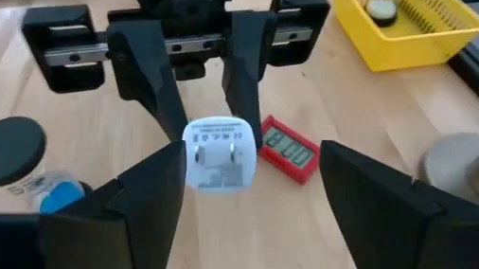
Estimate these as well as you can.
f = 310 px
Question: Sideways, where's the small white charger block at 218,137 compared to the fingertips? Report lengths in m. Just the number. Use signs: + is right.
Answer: -0.012

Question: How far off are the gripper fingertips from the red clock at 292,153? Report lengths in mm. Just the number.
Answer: 169

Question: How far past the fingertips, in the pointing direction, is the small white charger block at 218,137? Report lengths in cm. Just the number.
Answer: 1.3

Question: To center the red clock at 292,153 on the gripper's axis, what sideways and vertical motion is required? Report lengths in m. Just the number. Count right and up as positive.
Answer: [0.050, -0.083]

